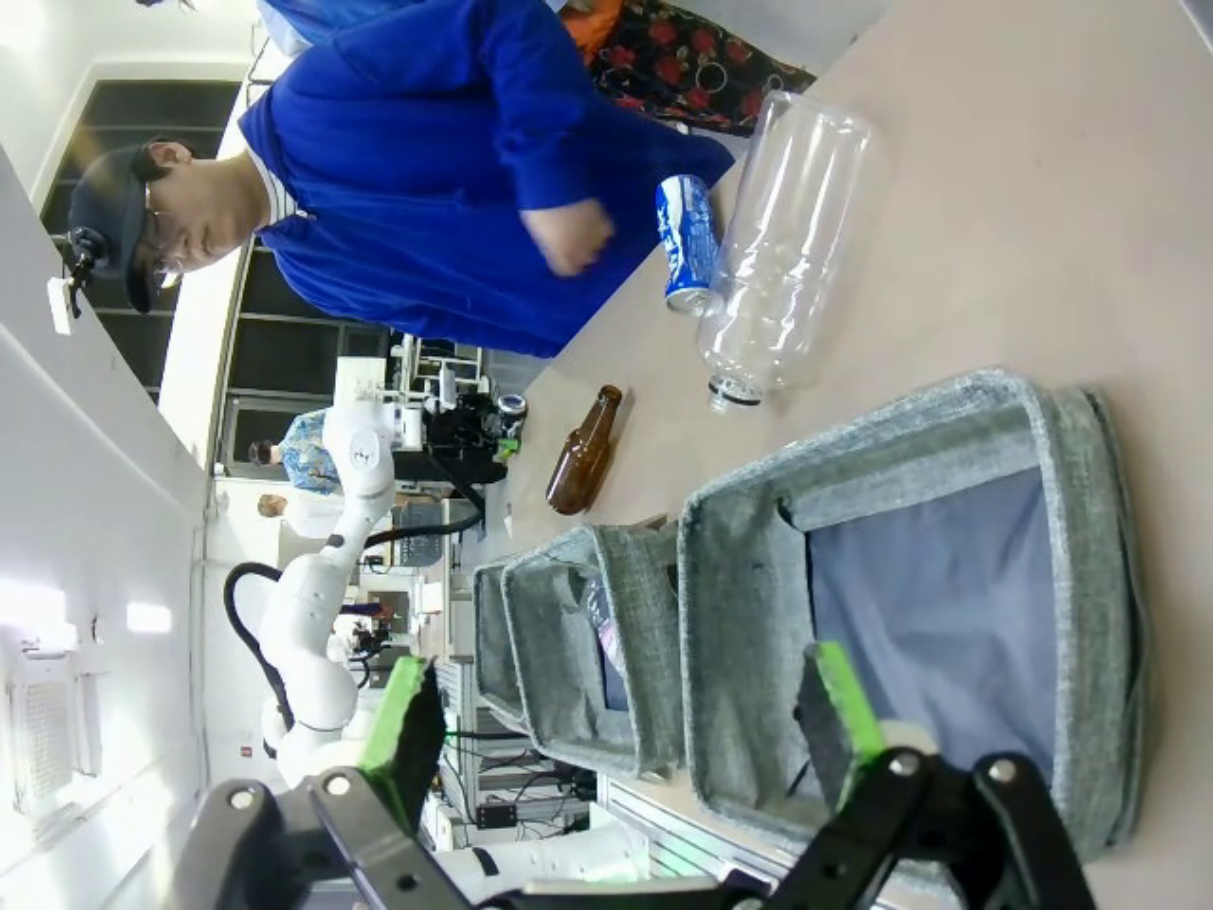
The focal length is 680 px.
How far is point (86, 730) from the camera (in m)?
2.45
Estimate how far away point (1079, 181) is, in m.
0.27
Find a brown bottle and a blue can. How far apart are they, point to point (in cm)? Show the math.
Brown bottle: at (582, 459), depth: about 81.2 cm
Blue can: at (685, 207), depth: about 58.4 cm
Offset across the image: about 24.6 cm
Depth offset = 81.2 - 58.4 = 22.8 cm
Distance = sqrt(offset across the image^2 + depth offset^2) = sqrt(24.6^2 + 22.8^2) = 33.5 cm
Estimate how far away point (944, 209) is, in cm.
35.6
